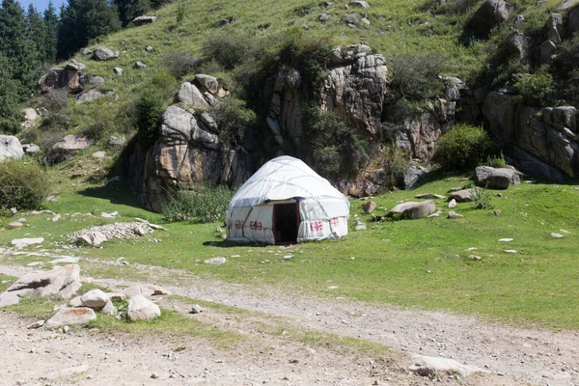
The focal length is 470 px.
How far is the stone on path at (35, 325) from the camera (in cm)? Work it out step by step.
Opposite edges: (27, 328), (45, 321)
True span ≈ 29.7 cm
Span in pixels = √((45 - 27)² + (328 - 321)²) = 19 px
Depth = focal length × true span / span in pixels = 470 × 29.7 / 19 = 734.7 cm
